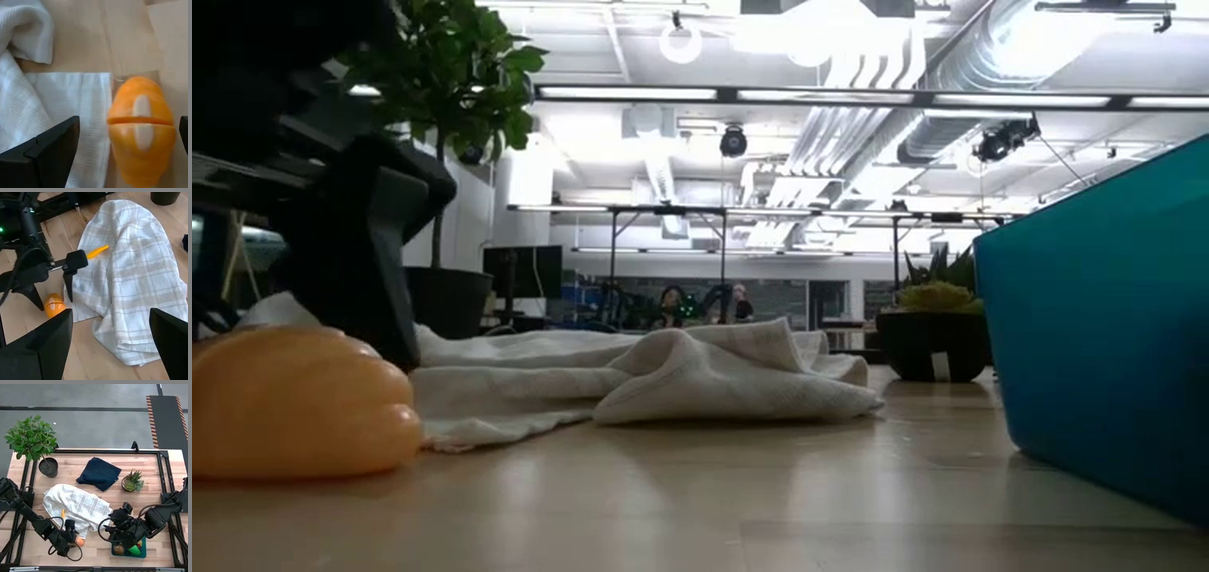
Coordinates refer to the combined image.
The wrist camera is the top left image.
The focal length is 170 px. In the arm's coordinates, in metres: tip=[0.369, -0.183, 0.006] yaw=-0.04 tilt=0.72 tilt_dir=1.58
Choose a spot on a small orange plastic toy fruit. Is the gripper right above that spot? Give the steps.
Small orange plastic toy fruit: at (141, 131)
Where the gripper would land: (133, 125)
Offset right in the image ≈ 0.003 m
Offset up in the image ≈ -0.007 m
Image right, in the arm's axes = (cos(yaw), sin(yaw)) = (cos(-0.04), sin(-0.04)) = (0.999, -0.040)
Image up, in the arm's axes = (-sin(yaw), cos(yaw)) = (0.040, 0.999)
Move = offset right × image right + offset up × image up = 0.003 × (0.999, -0.040) + (-0.007) × (0.040, 0.999) = (0.003, -0.007) m
New position = tip + move = (0.369, -0.183) + (0.003, -0.007) = (0.372, -0.190) m
Distance to move = √(0.003² + (-0.007)²) = 0.008 m
Lined up (within 0.02 m)? 0.008 < 0.02, so yes
